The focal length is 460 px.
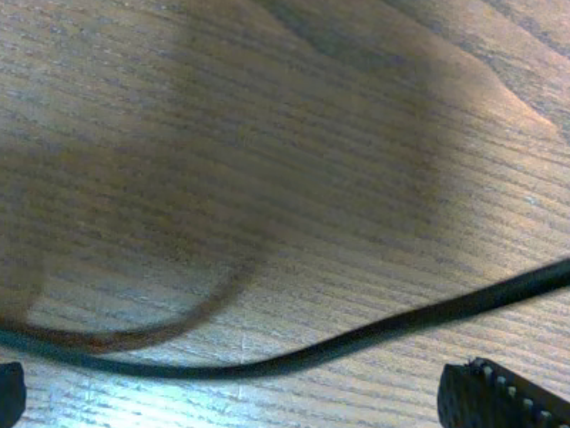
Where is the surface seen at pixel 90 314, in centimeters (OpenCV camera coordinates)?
(-5.0, 2.6, 11.3)

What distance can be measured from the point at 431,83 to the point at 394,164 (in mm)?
26

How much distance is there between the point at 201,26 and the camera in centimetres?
11.7

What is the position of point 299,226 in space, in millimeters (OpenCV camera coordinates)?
(4, 3, 129)

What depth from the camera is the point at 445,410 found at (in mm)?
99

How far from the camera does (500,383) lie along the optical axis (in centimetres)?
8.5

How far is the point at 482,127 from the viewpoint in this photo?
0.143 m

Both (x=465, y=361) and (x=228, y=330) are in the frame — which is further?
(x=465, y=361)

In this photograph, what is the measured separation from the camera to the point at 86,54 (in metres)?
0.109

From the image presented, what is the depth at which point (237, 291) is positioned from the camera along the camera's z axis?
125mm

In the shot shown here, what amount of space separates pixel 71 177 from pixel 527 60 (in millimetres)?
135

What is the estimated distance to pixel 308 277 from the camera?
13.0 cm

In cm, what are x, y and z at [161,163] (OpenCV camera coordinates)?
(-3.2, -1.3, 11.6)

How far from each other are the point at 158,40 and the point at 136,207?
42 millimetres

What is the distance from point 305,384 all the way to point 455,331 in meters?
0.049

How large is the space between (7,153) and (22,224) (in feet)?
0.057

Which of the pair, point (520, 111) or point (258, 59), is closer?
point (258, 59)

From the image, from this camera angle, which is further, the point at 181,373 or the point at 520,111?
the point at 520,111

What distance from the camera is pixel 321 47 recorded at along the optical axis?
4.98 inches

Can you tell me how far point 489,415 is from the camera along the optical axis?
83mm
